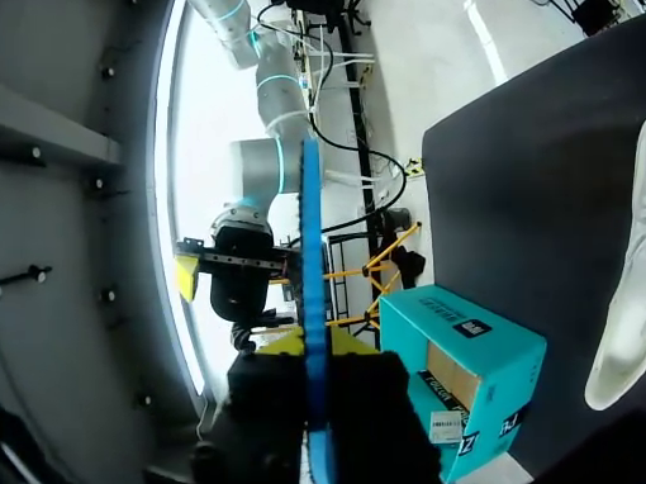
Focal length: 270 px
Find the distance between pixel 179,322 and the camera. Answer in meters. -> 2.72 metres
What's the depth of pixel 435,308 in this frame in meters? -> 0.51 metres
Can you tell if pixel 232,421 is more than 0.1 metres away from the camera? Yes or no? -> no
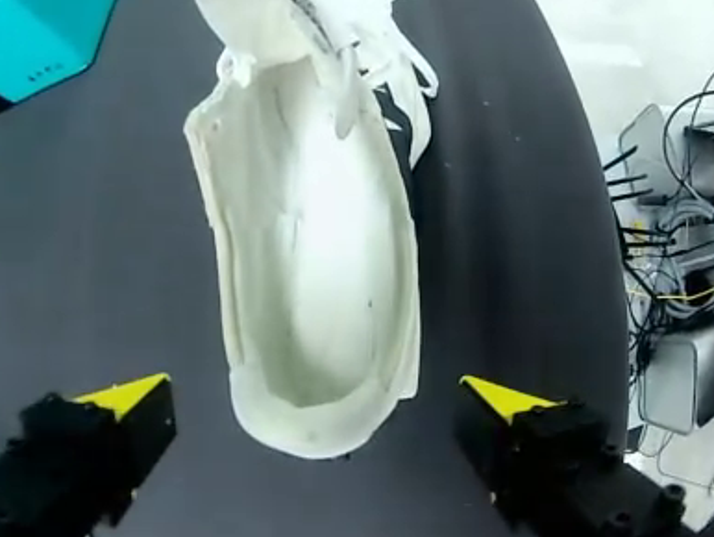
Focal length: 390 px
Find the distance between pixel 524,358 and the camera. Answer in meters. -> 0.21 metres
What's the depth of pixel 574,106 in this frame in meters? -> 0.23 metres
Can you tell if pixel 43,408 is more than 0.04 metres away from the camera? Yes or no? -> yes
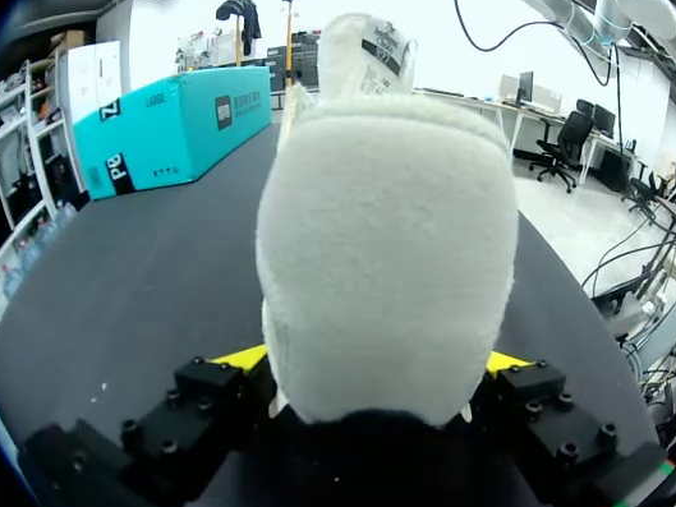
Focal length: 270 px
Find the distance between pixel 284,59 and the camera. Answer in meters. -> 2.09 metres
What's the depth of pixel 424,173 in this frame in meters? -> 0.04 metres
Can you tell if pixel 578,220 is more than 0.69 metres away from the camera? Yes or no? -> yes
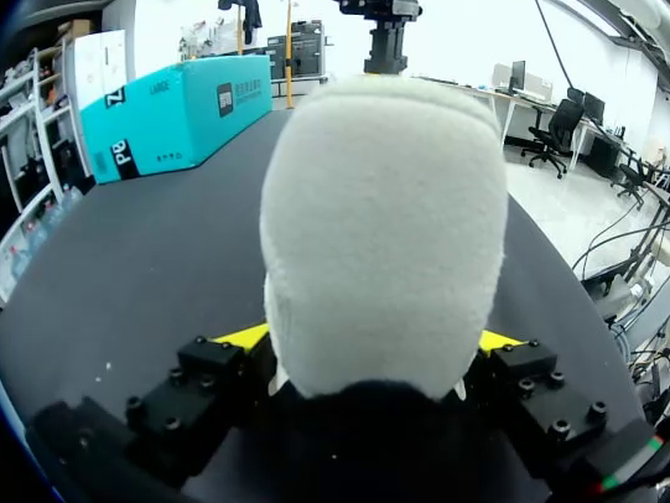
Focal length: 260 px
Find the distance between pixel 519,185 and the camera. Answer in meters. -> 1.86 metres
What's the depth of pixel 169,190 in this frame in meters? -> 0.28 metres
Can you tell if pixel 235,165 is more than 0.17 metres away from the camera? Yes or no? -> yes
